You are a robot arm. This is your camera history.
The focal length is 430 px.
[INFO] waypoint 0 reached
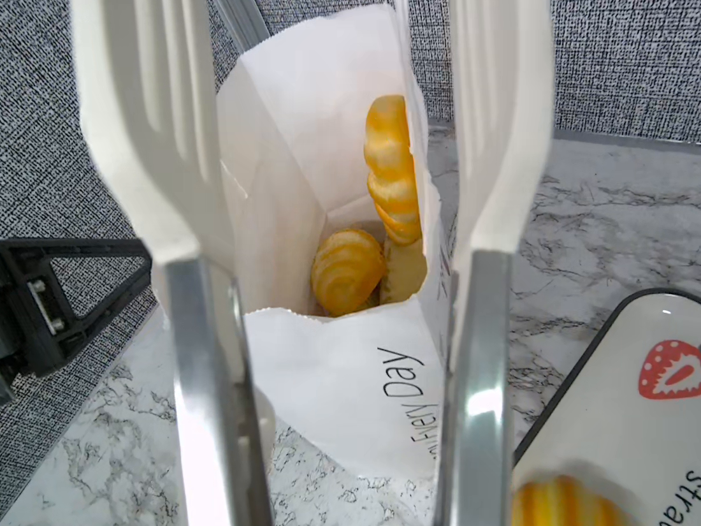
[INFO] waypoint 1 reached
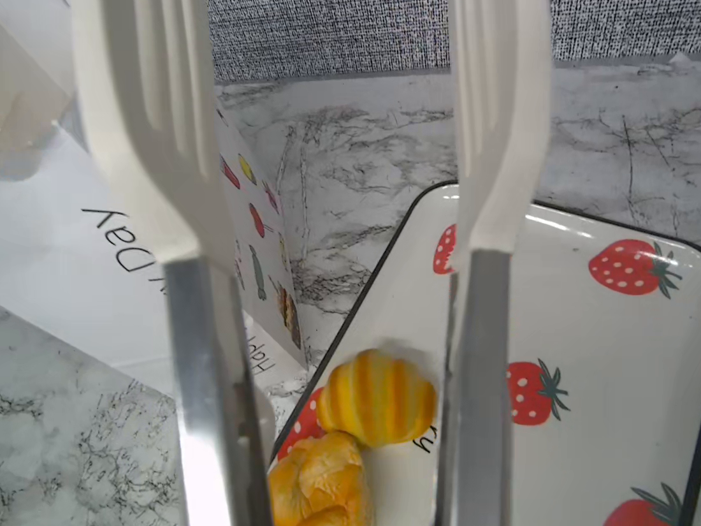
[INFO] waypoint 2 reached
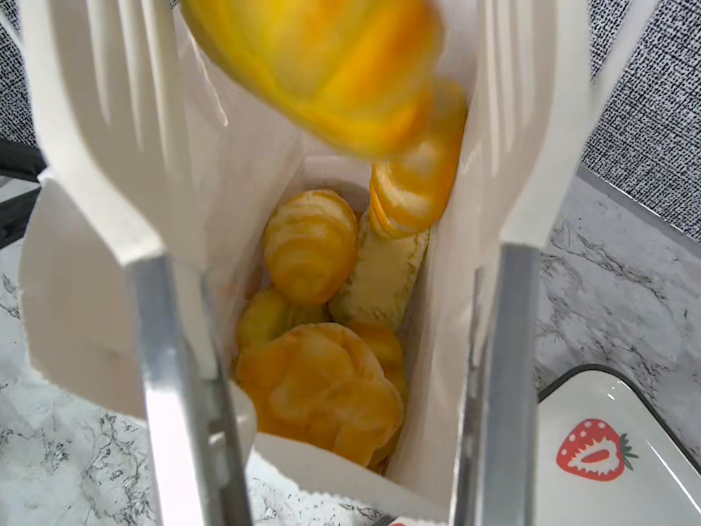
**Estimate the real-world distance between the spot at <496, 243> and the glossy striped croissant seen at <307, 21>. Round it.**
3 in.

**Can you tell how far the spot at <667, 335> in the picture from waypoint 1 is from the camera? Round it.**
12 in.

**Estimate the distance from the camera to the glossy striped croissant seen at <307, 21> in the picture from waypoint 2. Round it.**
4 in.

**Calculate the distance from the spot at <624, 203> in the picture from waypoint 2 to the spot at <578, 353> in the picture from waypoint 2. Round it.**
7 in.

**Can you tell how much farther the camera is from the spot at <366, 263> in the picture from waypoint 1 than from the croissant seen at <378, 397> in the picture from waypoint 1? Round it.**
5 in.

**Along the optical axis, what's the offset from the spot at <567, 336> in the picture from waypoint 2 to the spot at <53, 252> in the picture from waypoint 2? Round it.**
-11 in.

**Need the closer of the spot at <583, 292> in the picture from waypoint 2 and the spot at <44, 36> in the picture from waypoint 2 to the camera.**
The spot at <44, 36> in the picture from waypoint 2.

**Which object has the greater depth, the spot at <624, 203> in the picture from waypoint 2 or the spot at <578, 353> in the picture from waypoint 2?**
The spot at <624, 203> in the picture from waypoint 2.

